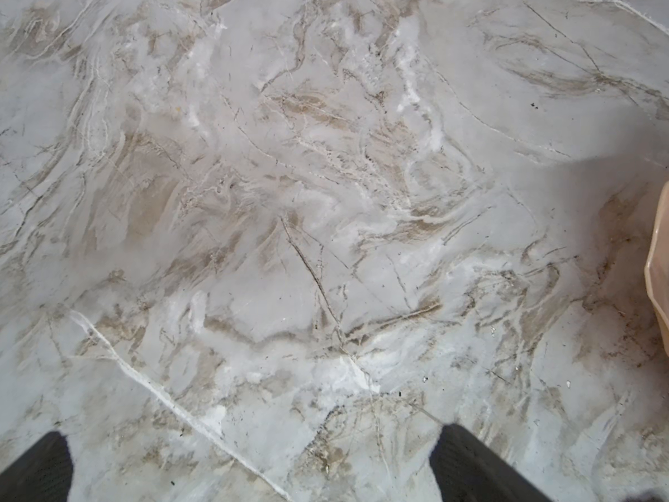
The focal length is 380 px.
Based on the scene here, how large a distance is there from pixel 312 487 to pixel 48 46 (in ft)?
1.398

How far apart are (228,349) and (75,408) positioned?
11.6cm

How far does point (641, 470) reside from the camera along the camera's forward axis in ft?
1.030

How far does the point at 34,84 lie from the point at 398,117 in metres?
0.340

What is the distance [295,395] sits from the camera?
0.278 metres

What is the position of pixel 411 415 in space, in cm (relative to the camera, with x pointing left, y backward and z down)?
(-5.0, -29.1, 10.8)

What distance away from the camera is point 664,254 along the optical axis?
329 mm

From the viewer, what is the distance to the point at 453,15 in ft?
1.313

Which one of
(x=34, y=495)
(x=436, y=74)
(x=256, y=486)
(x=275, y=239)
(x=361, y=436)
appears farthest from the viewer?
(x=436, y=74)

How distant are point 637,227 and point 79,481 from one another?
0.464 meters

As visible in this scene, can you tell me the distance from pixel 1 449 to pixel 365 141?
0.359m

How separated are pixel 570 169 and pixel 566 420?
19.1 cm

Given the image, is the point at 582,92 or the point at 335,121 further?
the point at 582,92

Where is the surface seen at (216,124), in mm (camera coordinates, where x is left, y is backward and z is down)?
(107, -321, -106)

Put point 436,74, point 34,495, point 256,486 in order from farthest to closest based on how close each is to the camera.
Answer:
point 436,74 → point 256,486 → point 34,495

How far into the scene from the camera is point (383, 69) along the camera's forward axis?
36.9cm

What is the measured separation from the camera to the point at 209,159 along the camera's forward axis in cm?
31.2

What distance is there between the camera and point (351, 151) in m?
0.339

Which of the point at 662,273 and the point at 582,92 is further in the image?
the point at 582,92

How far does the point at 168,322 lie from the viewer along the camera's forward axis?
272 mm

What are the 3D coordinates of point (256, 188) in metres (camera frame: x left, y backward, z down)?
(0.067, -0.313, -0.049)

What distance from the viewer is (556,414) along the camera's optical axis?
0.313m

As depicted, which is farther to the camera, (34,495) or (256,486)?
(256,486)
